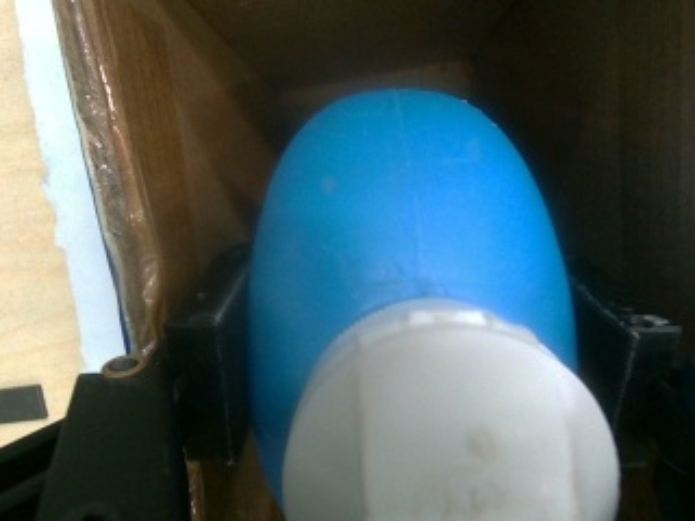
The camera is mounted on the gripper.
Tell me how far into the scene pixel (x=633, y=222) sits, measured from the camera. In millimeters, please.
96 millimeters
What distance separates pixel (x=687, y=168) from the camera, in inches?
3.1 inches
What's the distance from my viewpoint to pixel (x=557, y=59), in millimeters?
124 millimeters
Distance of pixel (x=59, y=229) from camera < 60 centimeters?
Yes
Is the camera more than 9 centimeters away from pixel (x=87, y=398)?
No
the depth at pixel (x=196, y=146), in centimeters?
10.7 centimeters
